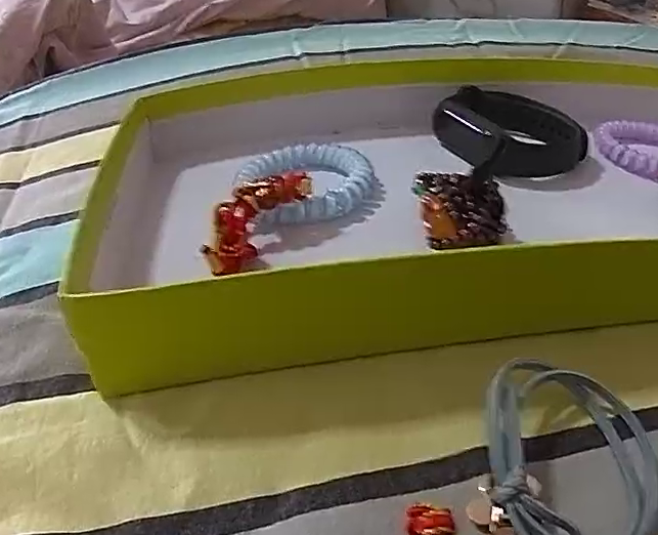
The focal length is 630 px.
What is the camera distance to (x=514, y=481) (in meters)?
0.118

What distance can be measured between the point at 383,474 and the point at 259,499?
29 mm

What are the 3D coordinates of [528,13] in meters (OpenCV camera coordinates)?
(0.392, -0.557, 1.215)

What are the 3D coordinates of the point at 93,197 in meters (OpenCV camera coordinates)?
(-0.075, -0.025, 0.192)

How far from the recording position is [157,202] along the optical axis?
244 mm

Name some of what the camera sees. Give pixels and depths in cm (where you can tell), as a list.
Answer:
- lime-green tray [478,314]: 16.2 cm
- black wristband [512,134]

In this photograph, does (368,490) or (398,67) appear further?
(398,67)

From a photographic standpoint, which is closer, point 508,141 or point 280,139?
point 508,141

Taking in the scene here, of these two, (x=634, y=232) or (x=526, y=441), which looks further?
(x=634, y=232)

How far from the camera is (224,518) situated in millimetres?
131

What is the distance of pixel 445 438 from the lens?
0.146 meters

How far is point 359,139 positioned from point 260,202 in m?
0.083

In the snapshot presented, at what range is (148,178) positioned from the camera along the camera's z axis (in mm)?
259

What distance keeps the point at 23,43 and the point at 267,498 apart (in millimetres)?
720

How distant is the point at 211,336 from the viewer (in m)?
0.155

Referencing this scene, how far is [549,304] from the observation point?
163mm

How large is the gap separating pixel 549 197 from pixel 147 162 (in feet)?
0.534

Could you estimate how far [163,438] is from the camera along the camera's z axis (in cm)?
15.1
